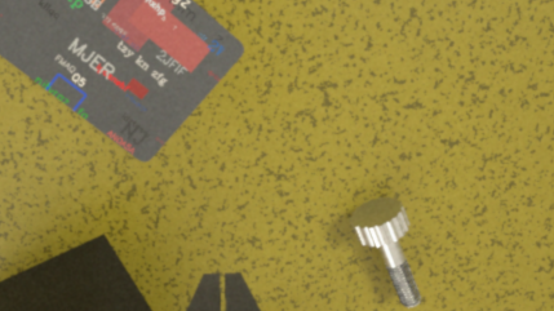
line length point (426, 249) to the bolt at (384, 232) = 36 mm.
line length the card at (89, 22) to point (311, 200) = 99 mm.
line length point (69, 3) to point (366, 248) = 137 mm.
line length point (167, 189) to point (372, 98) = 79 mm.
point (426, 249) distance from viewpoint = 227 mm.
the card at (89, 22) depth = 181 mm.
